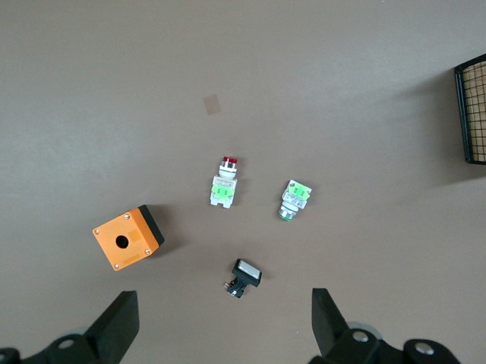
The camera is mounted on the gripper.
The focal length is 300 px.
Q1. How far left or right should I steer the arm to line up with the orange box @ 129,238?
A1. My estimate is 17.3 centimetres left.

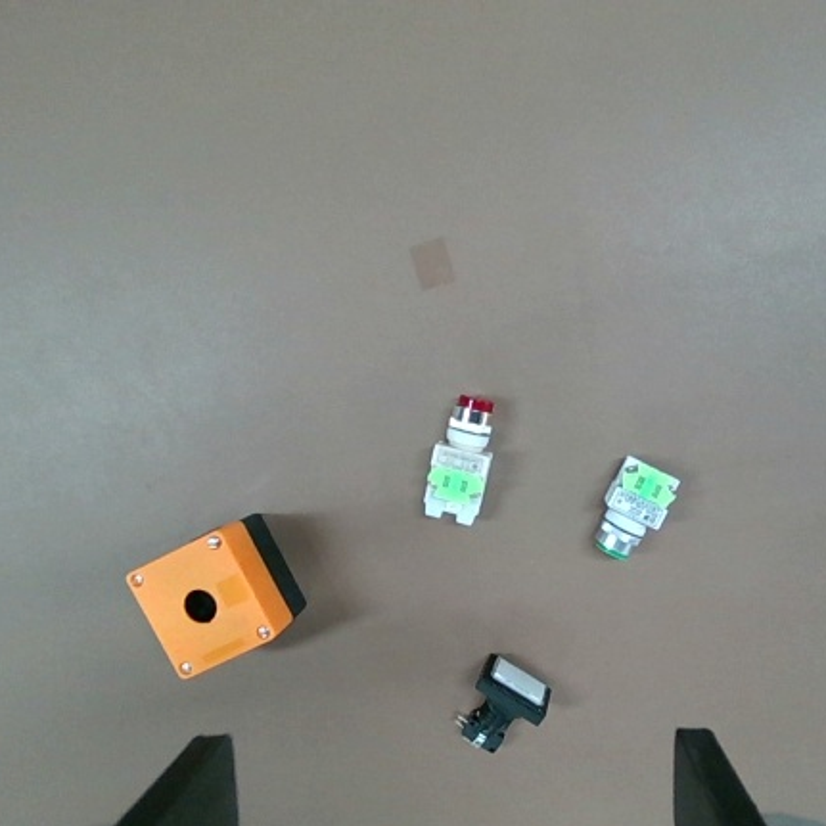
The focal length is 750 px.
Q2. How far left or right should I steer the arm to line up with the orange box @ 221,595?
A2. My estimate is 16.8 centimetres left.

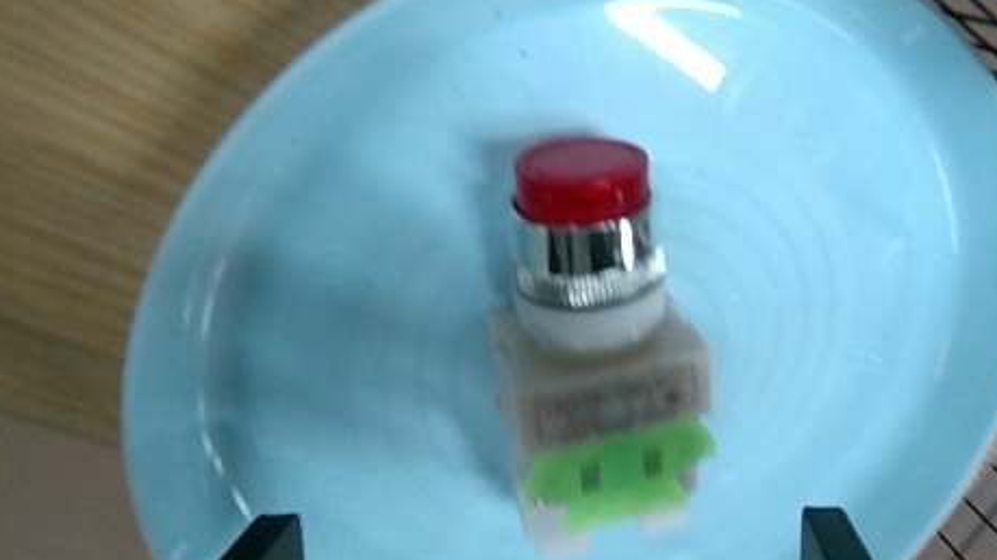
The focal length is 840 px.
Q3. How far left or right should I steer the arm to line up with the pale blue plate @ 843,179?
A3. My estimate is 6.1 centimetres right.

